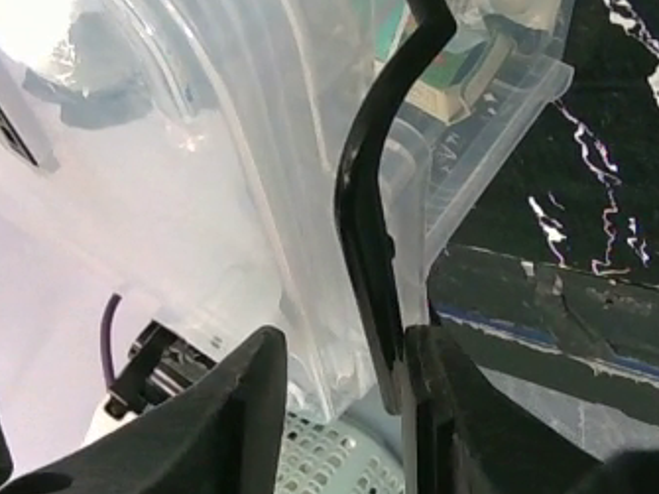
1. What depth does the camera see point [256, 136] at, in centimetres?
I'd say 11 cm.
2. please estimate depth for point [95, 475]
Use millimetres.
Estimated at 76 mm.
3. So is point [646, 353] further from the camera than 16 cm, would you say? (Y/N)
Y.
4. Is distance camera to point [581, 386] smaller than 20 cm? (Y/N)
N.
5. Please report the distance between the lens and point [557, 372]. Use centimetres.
Close to 42 cm.
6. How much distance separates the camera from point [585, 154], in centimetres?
It's roughly 27 cm from the lens.
